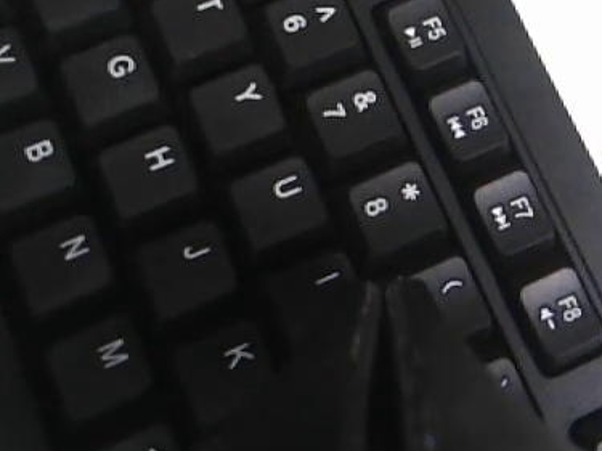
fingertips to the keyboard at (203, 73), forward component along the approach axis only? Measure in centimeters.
In the gripper's forward direction, the gap from the tips to the keyboard at (203, 73) measures 4.3 centimeters.
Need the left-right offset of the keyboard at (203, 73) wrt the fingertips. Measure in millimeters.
Measured sideways from the fingers, the position of the keyboard at (203, 73) is 33 millimeters to the left.
